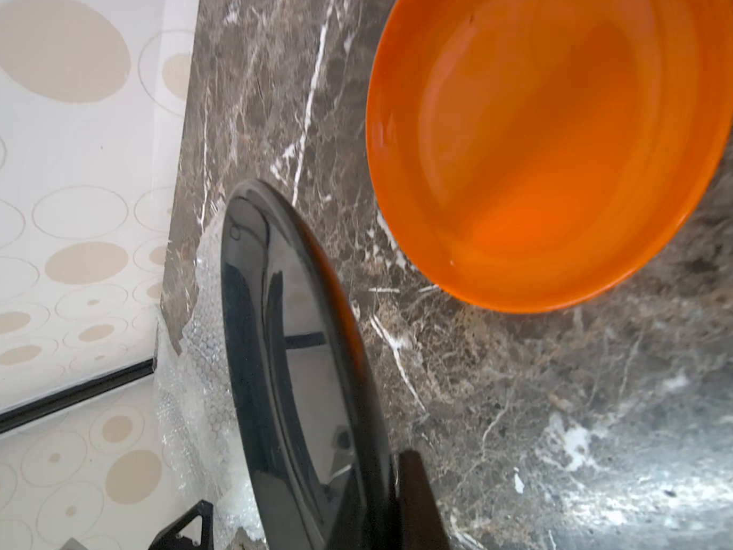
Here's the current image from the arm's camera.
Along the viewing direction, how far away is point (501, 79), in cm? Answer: ~14.8 cm
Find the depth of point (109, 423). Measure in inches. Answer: ~34.9 in
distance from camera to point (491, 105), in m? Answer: ~0.154 m
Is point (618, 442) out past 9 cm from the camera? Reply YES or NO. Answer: YES
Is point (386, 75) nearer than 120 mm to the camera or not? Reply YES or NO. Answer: NO
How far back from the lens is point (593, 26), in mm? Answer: ~122 mm
